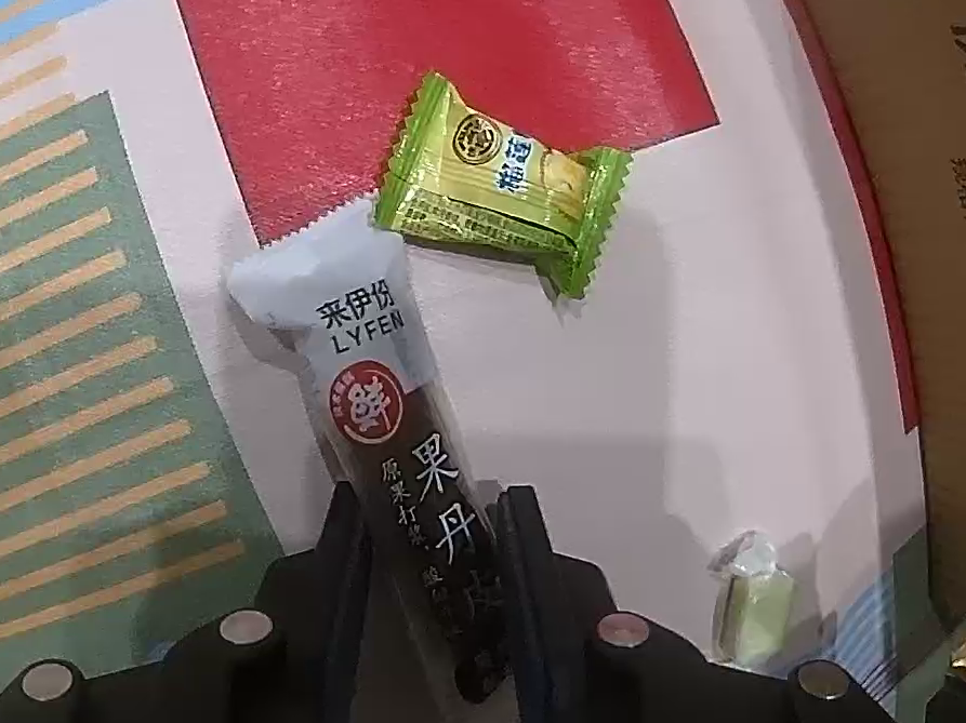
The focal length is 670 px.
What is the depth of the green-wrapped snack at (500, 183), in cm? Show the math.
Real size ≈ 4.3 cm
Endpoints: (396, 144), (608, 224)
Size in the image = √((608 − 396)² + (224 − 144)²) = 227 px
Distance from the camera = focal length × real size ÷ size in the image = 670 × 4.3 ÷ 227 = 12.7 cm
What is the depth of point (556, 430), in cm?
13.5
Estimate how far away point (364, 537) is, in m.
0.105
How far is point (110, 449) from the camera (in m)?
0.115
